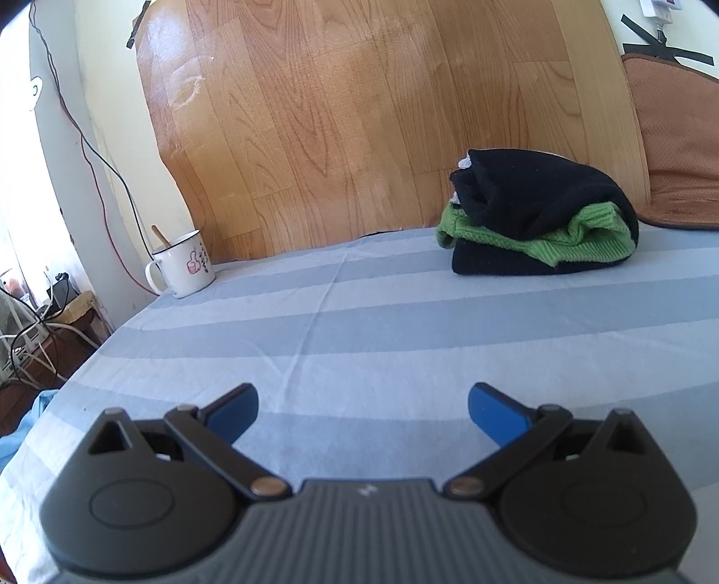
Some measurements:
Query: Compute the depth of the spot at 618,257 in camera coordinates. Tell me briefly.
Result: Along the camera's viewing axis, the spot at 618,257 is 22.7 centimeters out.
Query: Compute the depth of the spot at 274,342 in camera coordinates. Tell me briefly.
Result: Along the camera's viewing axis, the spot at 274,342 is 27.9 centimeters out.
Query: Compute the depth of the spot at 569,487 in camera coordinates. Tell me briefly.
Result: Along the camera's viewing axis, the spot at 569,487 is 5.2 centimeters out.
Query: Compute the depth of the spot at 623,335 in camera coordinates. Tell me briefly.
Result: Along the camera's viewing axis, the spot at 623,335 is 17.0 centimeters out.
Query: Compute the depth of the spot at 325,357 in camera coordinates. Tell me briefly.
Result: Along the camera's viewing axis, the spot at 325,357 is 24.2 centimeters out.
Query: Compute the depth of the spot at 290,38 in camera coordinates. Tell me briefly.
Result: Along the camera's viewing axis, the spot at 290,38 is 35.3 centimeters out.
